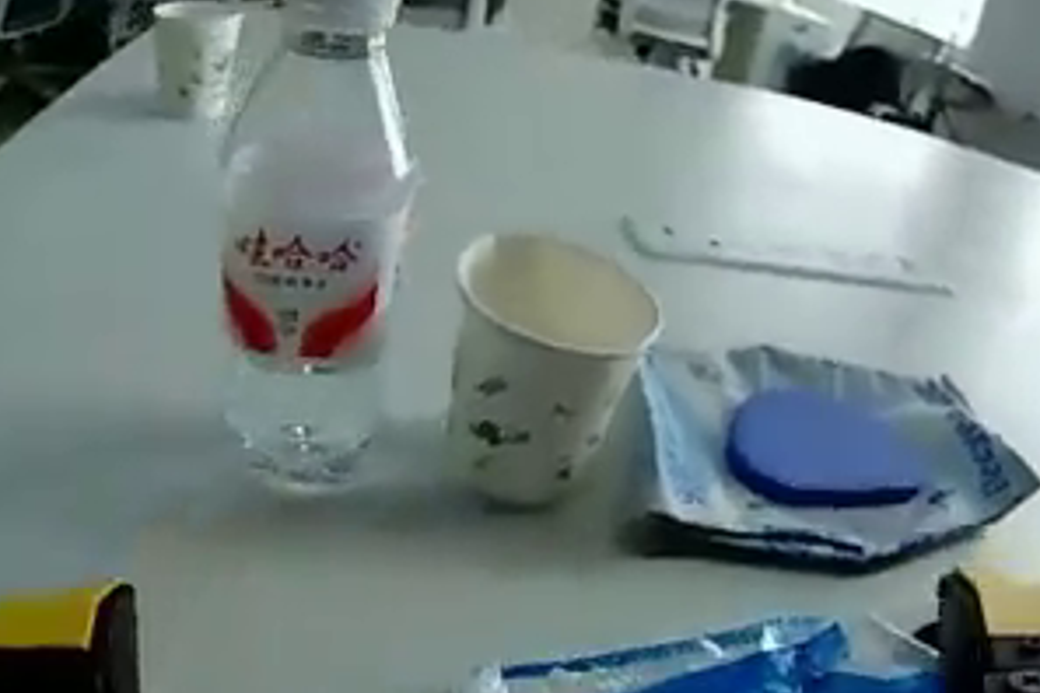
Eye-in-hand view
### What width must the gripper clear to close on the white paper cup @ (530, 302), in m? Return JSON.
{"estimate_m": 0.056}

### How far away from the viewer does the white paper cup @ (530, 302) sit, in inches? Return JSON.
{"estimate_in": 10.7}

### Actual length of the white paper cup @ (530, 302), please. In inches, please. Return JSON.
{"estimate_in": 3.7}

